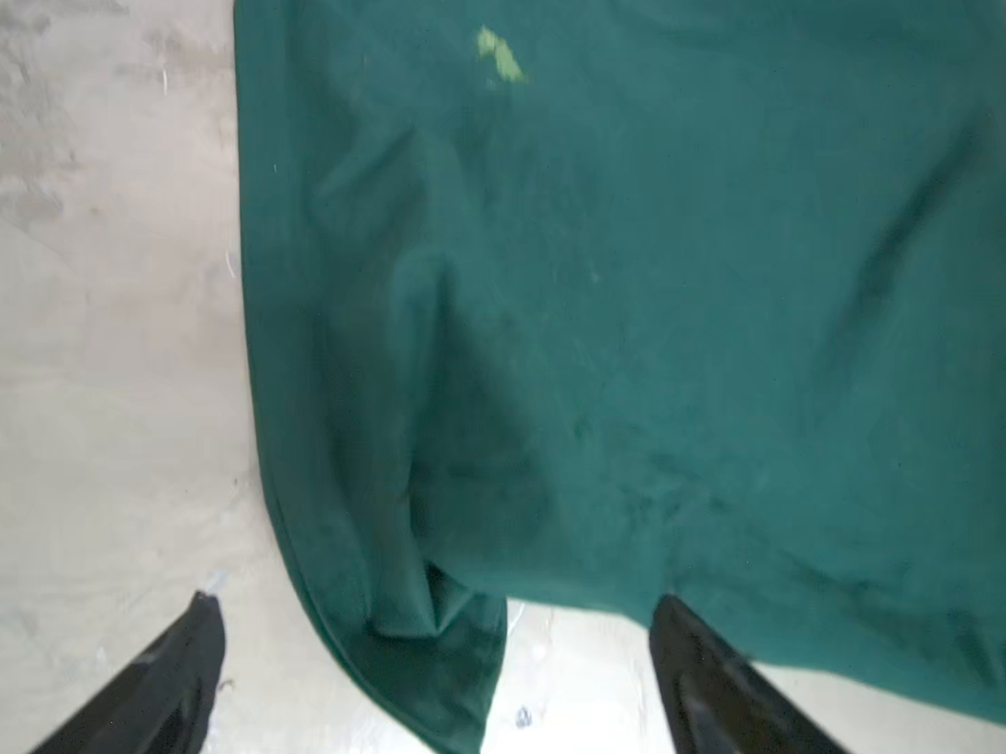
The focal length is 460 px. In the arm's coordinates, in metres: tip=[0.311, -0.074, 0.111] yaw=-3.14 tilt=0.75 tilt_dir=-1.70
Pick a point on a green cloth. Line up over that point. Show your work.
Green cloth: at (684, 249)
Going straight down, the gripper lands at: (405, 568)
Offset right in the image ≈ 0.138 m
Offset up in the image ≈ 0.131 m
Image right, in the arm's axes = (cos(yaw), sin(yaw)) = (cos(-3.14), sin(-3.14)) = (-1.000, -0.002)
Image up, in the arm's axes = (-sin(yaw), cos(yaw)) = (0.002, -1.000)
Move = offset right · image right + offset up · image up = 0.138 · (-1.000, -0.002) + 0.131 · (0.002, -1.000) = (-0.138, -0.131) m
Goal = tip + move = (0.311, -0.074) + (-0.138, -0.131) = (0.173, -0.205) m
Distance to move = √((-0.138)² + (-0.131)²) = 0.190 m
Lined up already (within 0.02 m)? 0.190 ≥ 0.02, so no
